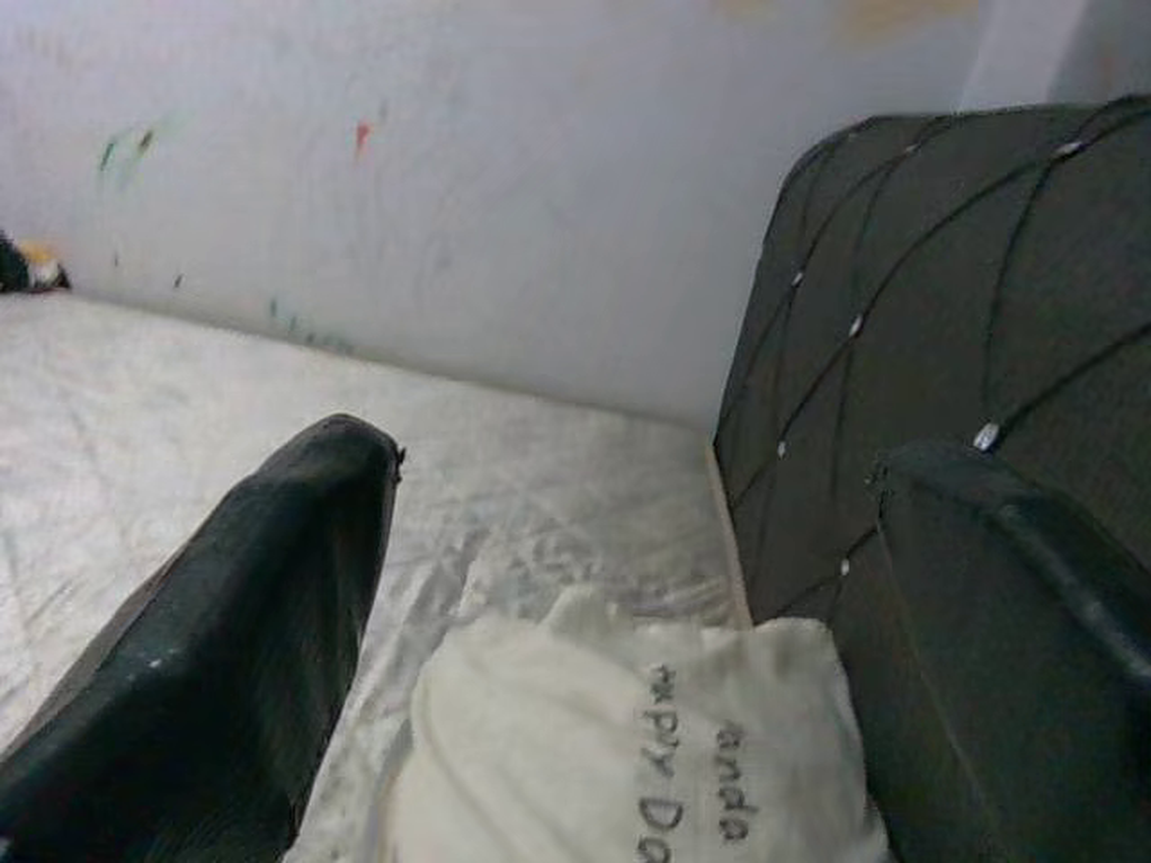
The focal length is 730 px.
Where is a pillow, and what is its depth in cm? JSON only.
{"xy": [628, 754], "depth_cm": 41.1}
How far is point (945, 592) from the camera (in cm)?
8.5
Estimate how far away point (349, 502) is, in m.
0.080
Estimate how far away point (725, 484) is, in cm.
108.9
